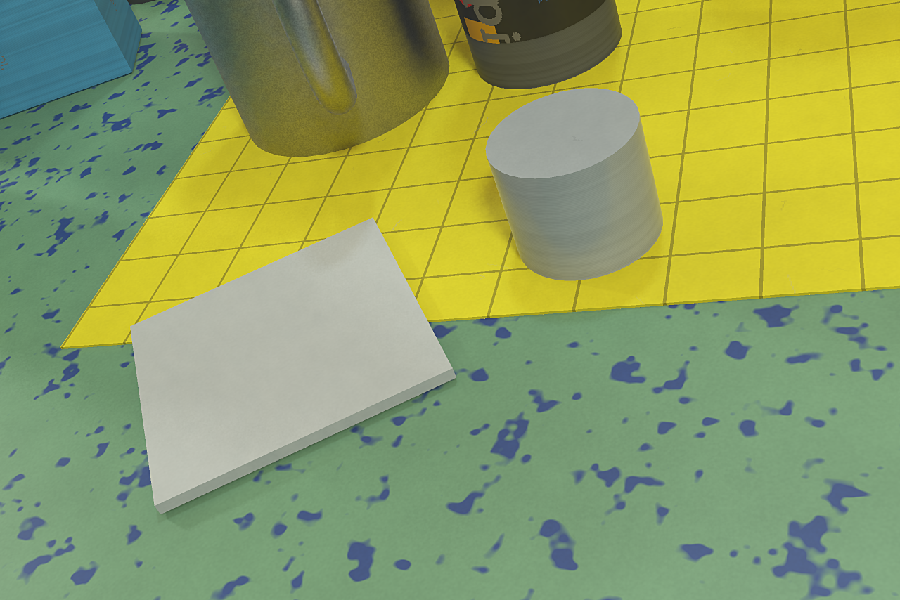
**Question:** Where along the depth axis is the tile at pixel <279, 362>, counting from the camera (millimetres)?
**Answer:** 251 mm.

**Question:** How far into the scene is the cylinder at pixel <576, 183>, counting from the camera (millimetres)?
**Answer:** 229 mm.

**Question:** Given the spot at <873, 155> and the spot at <105, 227>, return the one farther from the camera.
**Answer:** The spot at <105, 227>.

**Question:** Is it the case that the spot at <384, 48> is closer to the camera than the spot at <336, 315>?
**Answer:** No.

**Question:** depth from camera for the spot at <310, 15>
Answer in millimetres.
**Answer:** 260 mm.

**Question:** Estimate the distance from the camera to the spot at <174, 272>. Answer in millimetres.
**Answer:** 299 mm.

**Question:** Estimate the real-world distance between the cylinder at pixel <576, 183> and the tile at pixel <279, 362>. Answer in millimetres.
**Answer:** 78 mm.

